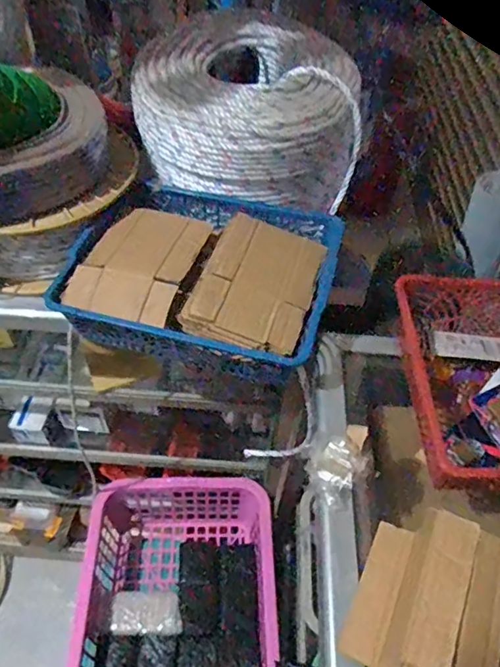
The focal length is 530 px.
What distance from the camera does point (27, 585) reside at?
134.1 centimetres

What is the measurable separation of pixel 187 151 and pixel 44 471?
86.2cm

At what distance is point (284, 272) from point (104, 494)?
565 millimetres

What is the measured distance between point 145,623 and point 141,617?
0.47 inches

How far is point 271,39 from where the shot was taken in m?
0.729

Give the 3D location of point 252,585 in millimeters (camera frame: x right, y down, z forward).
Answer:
(4, 426, 889)

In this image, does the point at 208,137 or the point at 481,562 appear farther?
the point at 208,137

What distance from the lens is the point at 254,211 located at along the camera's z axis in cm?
66.6

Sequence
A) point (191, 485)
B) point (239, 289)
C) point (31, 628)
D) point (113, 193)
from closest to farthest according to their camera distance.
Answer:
point (239, 289), point (113, 193), point (191, 485), point (31, 628)

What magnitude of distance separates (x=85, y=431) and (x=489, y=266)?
79.4 centimetres

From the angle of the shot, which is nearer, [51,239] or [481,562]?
[481,562]

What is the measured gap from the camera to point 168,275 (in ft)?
1.891

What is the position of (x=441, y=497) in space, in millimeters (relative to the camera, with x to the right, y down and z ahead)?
(219, 188, 602)

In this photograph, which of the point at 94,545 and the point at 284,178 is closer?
the point at 284,178

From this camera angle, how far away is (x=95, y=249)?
0.607 meters

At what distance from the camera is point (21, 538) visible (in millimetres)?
1278

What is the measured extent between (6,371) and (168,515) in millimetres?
429

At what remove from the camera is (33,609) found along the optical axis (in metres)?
1.314

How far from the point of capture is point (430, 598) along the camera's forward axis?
1.217ft

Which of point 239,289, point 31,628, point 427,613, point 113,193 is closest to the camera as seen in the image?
point 427,613

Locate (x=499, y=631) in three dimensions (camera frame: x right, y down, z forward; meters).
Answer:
(0.174, 0.208, 0.367)

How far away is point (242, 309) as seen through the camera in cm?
56.5

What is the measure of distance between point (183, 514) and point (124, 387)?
1.071 feet
